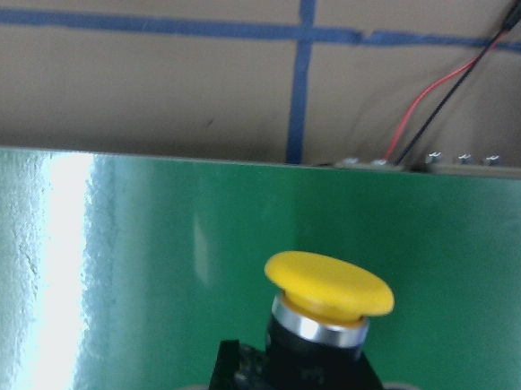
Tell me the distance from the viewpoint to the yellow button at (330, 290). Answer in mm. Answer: Somewhere near 128mm.
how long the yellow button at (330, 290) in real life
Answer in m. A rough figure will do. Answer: Roughly 0.04m.
